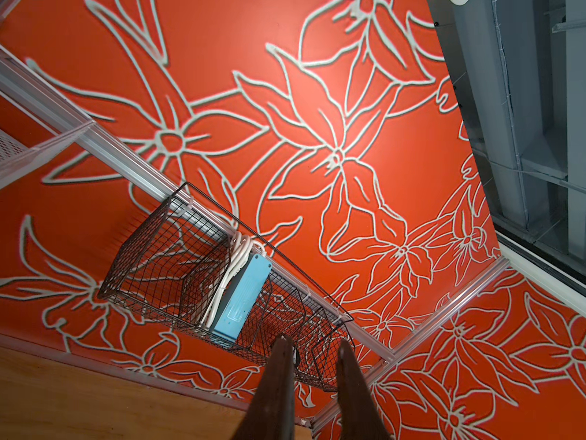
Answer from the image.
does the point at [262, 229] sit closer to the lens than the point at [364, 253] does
Yep

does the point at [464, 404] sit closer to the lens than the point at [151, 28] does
Nope

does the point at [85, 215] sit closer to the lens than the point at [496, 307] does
Yep

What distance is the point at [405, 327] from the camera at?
~890 mm

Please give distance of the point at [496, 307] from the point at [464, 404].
~313 mm

